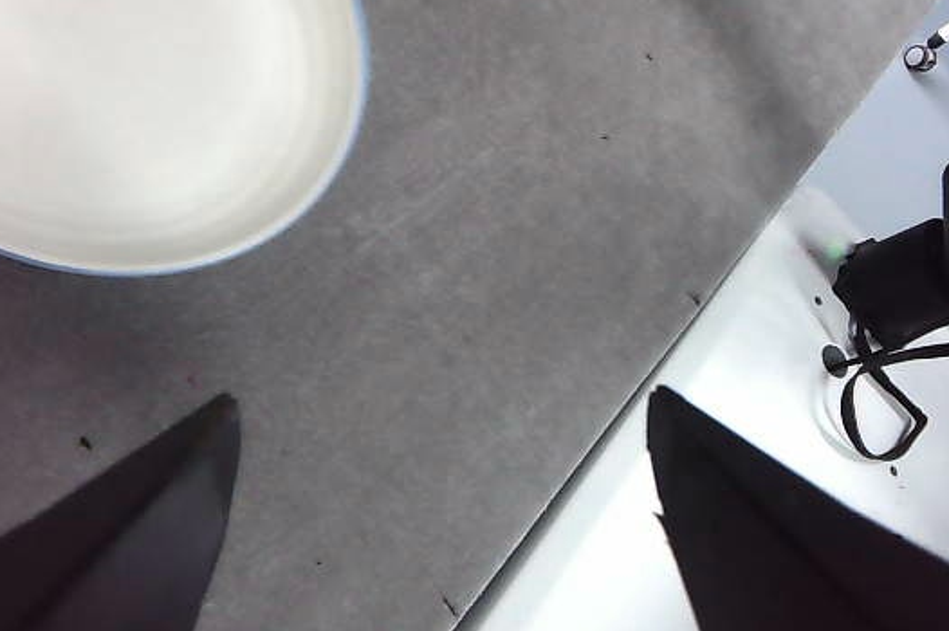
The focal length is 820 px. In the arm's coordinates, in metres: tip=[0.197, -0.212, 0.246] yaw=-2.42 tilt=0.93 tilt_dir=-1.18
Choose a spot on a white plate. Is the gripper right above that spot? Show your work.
White plate: pixel (74, 35)
Going straight down, the gripper lands at: (210, 567)
Gap right in the image ≈ -0.081 m
Gap up in the image ≈ 0.167 m
Image right, in the arm's axes = (cos(yaw), sin(yaw)) = (cos(-2.42), sin(-2.42)) = (-0.751, -0.661)
Image up, in the arm's axes = (-sin(yaw), cos(yaw)) = (0.661, -0.751)
Move = gap right × image right + gap up × image up = -0.081 × (-0.751, -0.661) + 0.167 × (0.661, -0.751) = (0.171, -0.072) m
New position = tip + move = (0.197, -0.212) + (0.171, -0.072) = (0.368, -0.284) m
Length of the move = √(0.171² + (-0.072)²) = 0.186 m
Lined up (within 0.02 m)? 0.186 ≥ 0.02, so no
